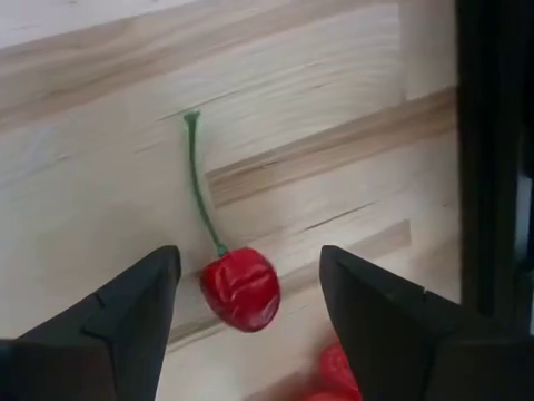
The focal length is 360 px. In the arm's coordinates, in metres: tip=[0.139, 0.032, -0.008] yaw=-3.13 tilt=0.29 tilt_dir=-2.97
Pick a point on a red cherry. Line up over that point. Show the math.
Red cherry: at (239, 283)
Spot straight below the gripper: (255, 260)
Error right in the picture ≈ -0.007 m
Error up in the picture ≈ -0.004 m
Picture right, in the arm's axes = (cos(yaw), sin(yaw)) = (cos(-3.13), sin(-3.13)) = (-1.000, -0.012)
Picture up, in the arm's axes = (-sin(yaw), cos(yaw)) = (0.012, -1.000)
Move = error right × picture right + error up × picture up = -0.007 × (-1.000, -0.012) + (-0.004) × (0.012, -1.000) = (0.007, 0.004) m
Target = tip + move = (0.139, 0.032) + (0.007, 0.004) = (0.146, 0.036) m
Distance to move = √(0.007² + 0.004²) = 0.008 m
Lined up already (within 0.02 m)? 0.008 < 0.02, so yes
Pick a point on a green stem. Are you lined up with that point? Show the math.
Green stem: at (193, 116)
Spot straight below the gripper: (255, 260)
Error right in the picture ≈ -0.018 m
Error up in the picture ≈ 0.042 m
Picture right, in the arm's axes = (cos(yaw), sin(yaw)) = (cos(-3.13), sin(-3.13)) = (-1.000, -0.012)
Picture up, in the arm's axes = (-sin(yaw), cos(yaw)) = (0.012, -1.000)
Move = error right × picture right + error up × picture up = -0.018 × (-1.000, -0.012) + 0.042 × (0.012, -1.000) = (0.019, -0.042) m
Target = tip + move = (0.139, 0.032) + (0.019, -0.042) = (0.158, -0.010) m
Distance to move = √(0.019² + (-0.042)²) = 0.046 m
Lined up (within 0.02 m)? 0.046 ≥ 0.02, so no
